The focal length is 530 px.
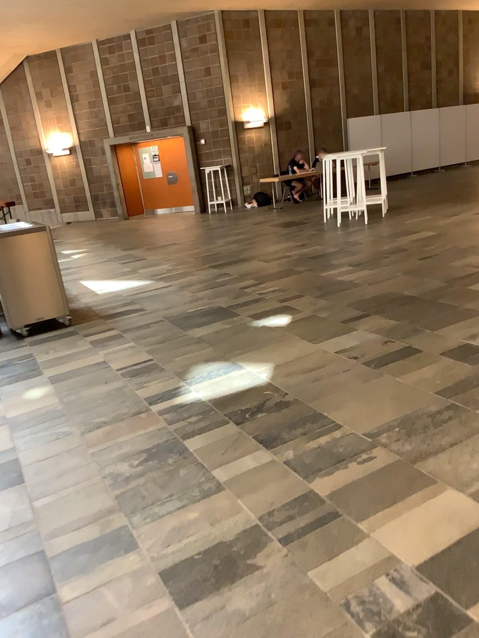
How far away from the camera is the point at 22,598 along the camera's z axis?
1933 millimetres

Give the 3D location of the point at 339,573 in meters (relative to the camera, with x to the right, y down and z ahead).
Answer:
(0.35, 0.92, 1.86)

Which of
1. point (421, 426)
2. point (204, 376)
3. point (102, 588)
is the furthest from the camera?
point (204, 376)

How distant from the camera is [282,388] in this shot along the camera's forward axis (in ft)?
11.0

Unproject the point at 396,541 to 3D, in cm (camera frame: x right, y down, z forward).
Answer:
(59, 86, 198)

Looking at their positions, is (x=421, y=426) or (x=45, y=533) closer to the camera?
(x=45, y=533)

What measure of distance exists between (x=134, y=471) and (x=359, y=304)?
9.15 feet

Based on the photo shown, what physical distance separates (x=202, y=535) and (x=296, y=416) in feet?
3.34

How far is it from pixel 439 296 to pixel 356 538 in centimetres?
308

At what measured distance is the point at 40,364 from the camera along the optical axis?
4.33 meters

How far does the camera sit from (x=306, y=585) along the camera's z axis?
1831mm

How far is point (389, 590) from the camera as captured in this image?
176cm

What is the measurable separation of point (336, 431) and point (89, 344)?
8.62ft

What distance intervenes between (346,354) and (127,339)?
195cm

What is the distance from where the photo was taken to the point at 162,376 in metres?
3.75

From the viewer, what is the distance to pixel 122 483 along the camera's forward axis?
254 cm

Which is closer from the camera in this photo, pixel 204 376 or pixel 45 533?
pixel 45 533

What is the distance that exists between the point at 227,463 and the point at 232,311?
250 cm

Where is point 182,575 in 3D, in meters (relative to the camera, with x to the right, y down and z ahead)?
(-0.21, 0.96, 1.94)

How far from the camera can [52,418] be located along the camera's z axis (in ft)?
10.9

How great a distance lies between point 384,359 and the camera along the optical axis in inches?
141

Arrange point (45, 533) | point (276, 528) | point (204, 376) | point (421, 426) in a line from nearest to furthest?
point (276, 528) → point (45, 533) → point (421, 426) → point (204, 376)
